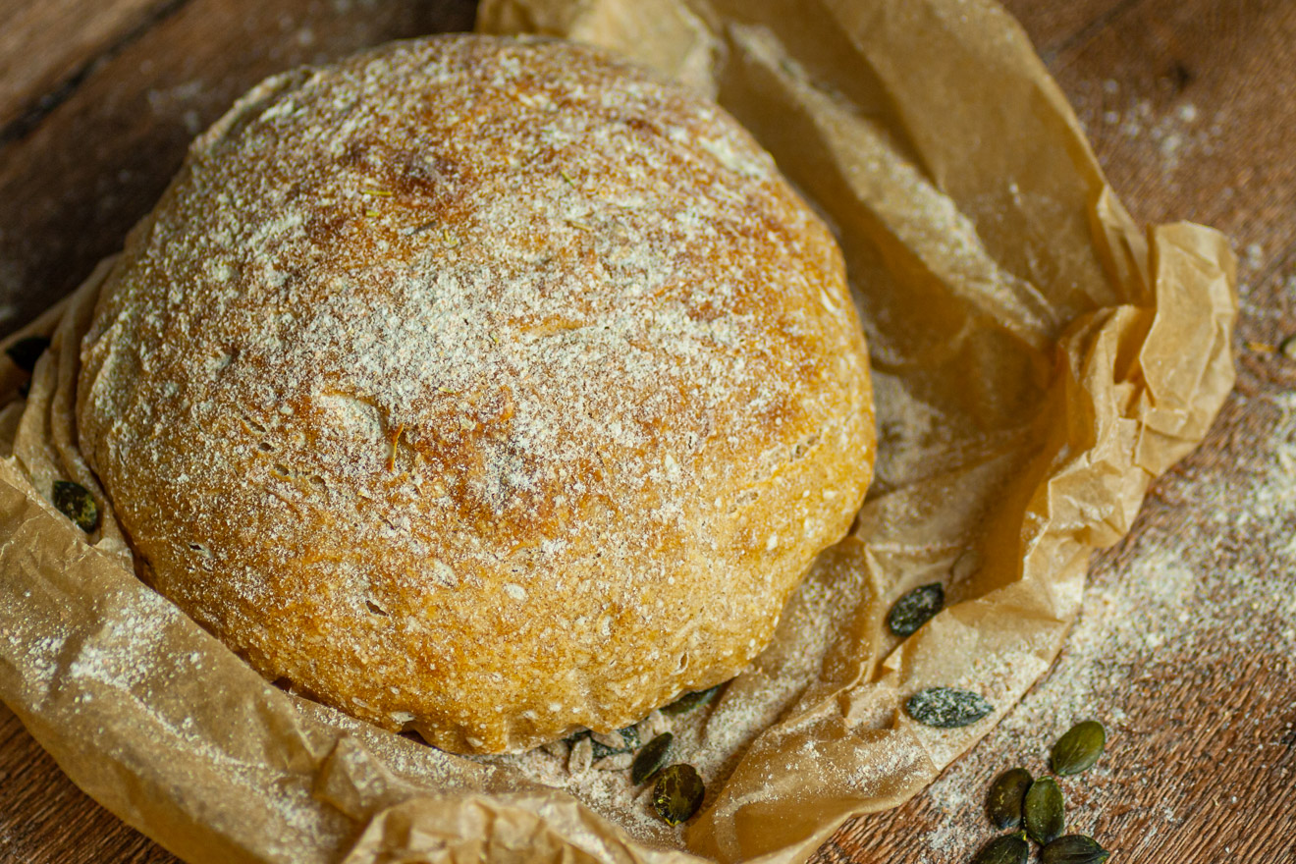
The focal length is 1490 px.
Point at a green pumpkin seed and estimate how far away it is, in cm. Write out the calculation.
Location: (947, 708)
Opposite edges: (905, 706), (993, 709)
Span in the image = √((993 − 905)² + (709 − 706)²) = 88 px
Physical span ≈ 1.4 cm
Depth = focal length × physical span / span in the image = 1490 × 1.4 / 88 = 23.7 cm
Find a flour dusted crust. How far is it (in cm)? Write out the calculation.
Location: (480, 386)
Opposite edges: (84, 348), (869, 432)
Span in the image = √((869 − 84)² + (432 − 348)²) = 789 px
Physical span ≈ 12.1 cm
Depth = focal length × physical span / span in the image = 1490 × 12.1 / 789 = 22.9 cm
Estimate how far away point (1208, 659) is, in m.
0.253
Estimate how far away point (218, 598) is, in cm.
22.5
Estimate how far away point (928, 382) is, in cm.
28.0
